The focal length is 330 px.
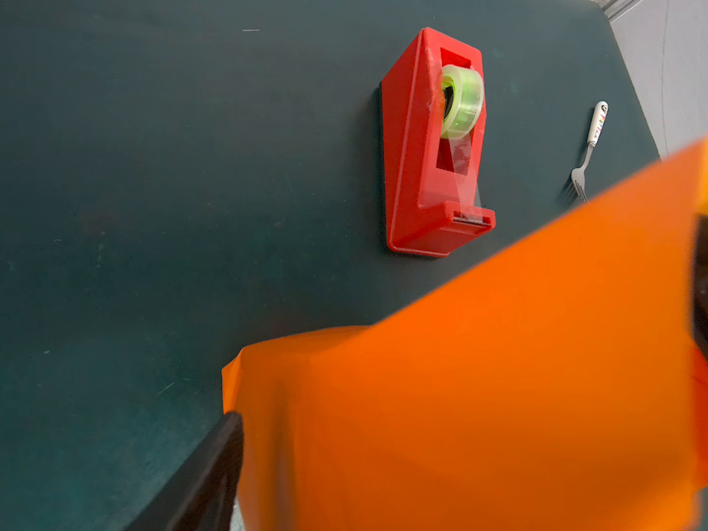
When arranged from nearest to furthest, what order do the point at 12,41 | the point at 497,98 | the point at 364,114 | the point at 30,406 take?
1. the point at 30,406
2. the point at 12,41
3. the point at 364,114
4. the point at 497,98

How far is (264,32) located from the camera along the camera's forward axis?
0.253 meters

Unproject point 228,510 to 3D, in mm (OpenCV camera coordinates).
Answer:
(-32, 59, 87)

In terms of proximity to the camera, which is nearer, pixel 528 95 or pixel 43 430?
pixel 43 430

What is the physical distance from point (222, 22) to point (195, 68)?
47 millimetres

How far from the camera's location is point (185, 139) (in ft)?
0.698

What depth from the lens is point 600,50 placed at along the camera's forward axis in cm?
49.8

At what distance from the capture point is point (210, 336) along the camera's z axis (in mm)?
199

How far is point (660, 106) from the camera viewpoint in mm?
527

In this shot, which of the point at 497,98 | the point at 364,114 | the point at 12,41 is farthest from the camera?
the point at 497,98

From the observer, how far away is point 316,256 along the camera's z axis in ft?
0.783

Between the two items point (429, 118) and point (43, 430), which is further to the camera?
point (429, 118)

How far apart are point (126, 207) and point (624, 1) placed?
0.760 m

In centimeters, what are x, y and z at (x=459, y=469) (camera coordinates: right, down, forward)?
(2.3, 4.2, 7.6)

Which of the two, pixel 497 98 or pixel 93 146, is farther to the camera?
pixel 497 98

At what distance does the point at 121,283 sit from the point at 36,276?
3.9cm

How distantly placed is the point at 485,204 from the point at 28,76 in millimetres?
356

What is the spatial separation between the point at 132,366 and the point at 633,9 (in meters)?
0.808

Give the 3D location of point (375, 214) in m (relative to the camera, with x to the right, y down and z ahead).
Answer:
(0.017, -0.039, 0.267)

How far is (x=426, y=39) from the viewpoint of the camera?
0.771 ft

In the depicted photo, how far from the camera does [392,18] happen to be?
320 millimetres

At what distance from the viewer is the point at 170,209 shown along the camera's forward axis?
20.1cm

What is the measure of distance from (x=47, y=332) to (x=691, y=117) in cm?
78.5
